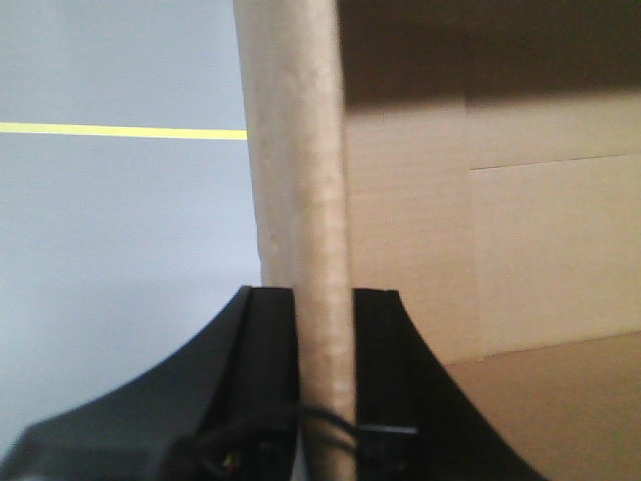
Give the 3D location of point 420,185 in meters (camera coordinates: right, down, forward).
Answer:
(0.070, -0.020, 0.308)

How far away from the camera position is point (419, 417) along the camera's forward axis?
0.073 m

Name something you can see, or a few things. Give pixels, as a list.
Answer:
- floor (121, 251)

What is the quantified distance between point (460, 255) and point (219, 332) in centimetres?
26.3

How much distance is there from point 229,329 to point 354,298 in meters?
0.028

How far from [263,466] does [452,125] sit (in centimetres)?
28.6

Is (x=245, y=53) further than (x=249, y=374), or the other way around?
(x=245, y=53)

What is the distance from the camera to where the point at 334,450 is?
0.081 m

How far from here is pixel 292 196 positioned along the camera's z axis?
0.099 m

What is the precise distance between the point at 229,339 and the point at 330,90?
4.8 centimetres

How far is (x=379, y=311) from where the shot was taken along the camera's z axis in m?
0.100

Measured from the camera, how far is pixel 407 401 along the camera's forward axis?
77 mm

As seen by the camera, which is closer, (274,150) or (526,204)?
(274,150)

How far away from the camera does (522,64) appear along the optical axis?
0.309m

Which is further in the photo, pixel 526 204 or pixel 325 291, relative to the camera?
pixel 526 204

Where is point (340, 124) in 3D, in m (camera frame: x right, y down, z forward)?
(0.006, -0.017, 0.089)

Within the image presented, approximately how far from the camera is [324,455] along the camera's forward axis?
0.084 meters

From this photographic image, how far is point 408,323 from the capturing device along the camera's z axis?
0.323ft
